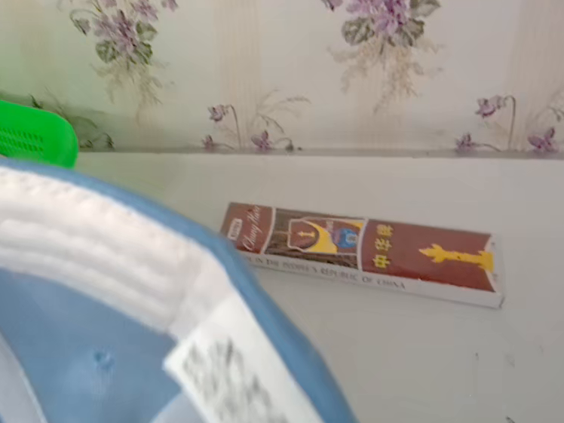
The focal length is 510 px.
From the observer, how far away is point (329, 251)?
410 mm

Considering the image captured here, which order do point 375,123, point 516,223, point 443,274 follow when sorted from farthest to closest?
1. point 375,123
2. point 516,223
3. point 443,274

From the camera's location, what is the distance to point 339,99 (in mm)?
505

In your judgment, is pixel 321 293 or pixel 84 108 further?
pixel 84 108

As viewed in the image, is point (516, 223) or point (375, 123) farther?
point (375, 123)

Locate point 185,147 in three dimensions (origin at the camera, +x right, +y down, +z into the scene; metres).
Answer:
(-0.106, -0.066, 0.552)

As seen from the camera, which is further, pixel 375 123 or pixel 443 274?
pixel 375 123

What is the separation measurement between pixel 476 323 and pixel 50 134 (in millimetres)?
341

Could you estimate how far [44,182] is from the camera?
8.4 centimetres

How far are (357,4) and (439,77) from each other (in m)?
0.092

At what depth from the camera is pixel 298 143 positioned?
0.538m

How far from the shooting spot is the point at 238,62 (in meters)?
0.487

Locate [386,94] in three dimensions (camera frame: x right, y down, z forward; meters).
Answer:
(0.084, -0.098, 0.500)

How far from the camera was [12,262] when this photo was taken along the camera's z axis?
0.091 metres

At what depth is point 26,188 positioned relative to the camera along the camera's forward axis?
8.3 centimetres

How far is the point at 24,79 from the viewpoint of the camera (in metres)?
0.514

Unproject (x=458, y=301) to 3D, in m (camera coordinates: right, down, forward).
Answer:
(0.108, 0.055, 0.395)

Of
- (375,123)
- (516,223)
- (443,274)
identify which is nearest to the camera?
(443,274)

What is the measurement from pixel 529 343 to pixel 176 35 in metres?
0.347

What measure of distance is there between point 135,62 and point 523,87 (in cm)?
33.2

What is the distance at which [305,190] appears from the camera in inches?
18.61

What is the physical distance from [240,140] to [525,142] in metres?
0.242

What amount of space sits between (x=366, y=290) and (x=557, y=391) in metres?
0.112
